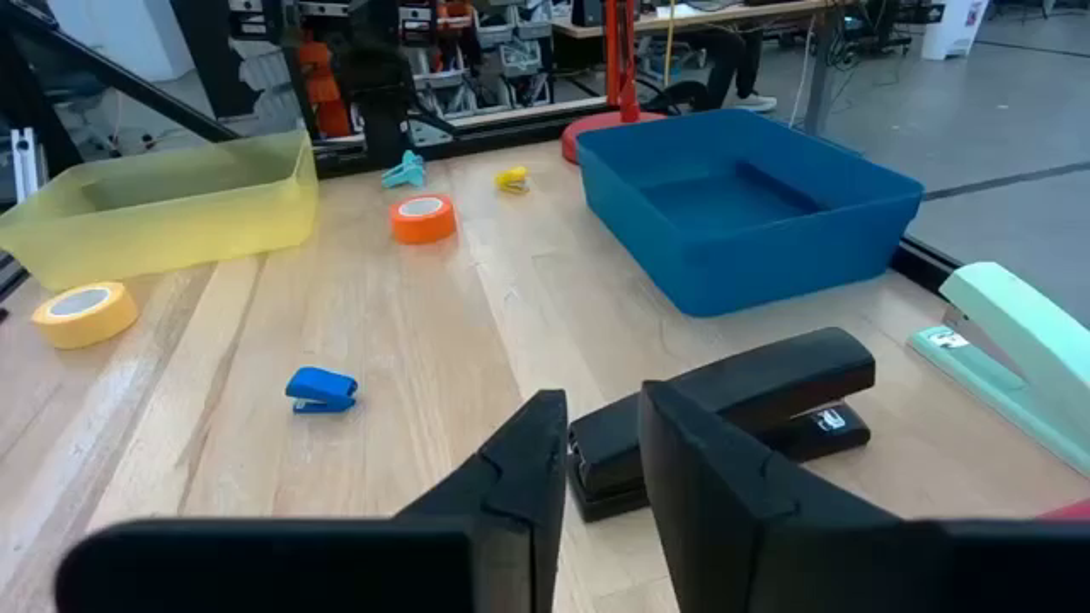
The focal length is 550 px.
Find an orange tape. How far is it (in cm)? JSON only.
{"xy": [421, 215], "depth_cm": 51.0}
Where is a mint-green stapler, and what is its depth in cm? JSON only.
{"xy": [1009, 346], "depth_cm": 28.0}
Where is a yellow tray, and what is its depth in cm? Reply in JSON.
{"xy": [172, 210], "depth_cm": 47.7}
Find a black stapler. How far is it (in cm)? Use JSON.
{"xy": [774, 389], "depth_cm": 25.1}
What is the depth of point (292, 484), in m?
0.29
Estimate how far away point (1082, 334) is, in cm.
26.4
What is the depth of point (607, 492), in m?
0.25
